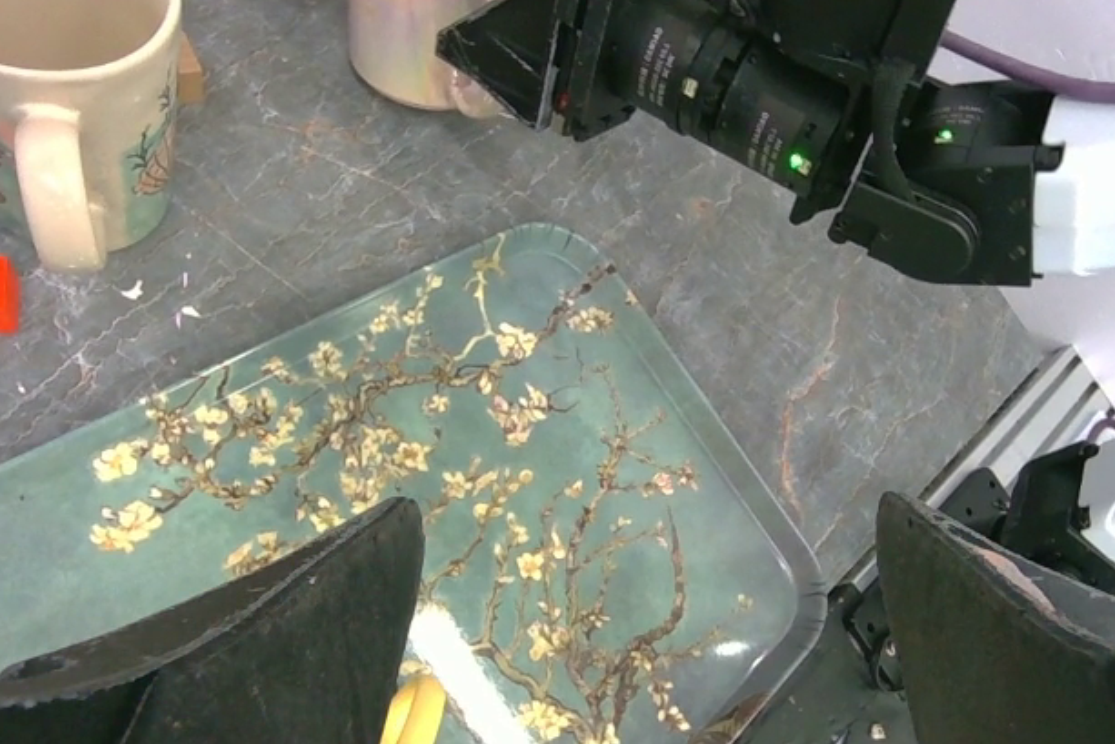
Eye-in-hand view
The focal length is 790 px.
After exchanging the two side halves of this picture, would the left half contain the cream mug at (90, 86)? no
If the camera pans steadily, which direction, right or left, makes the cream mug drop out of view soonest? right
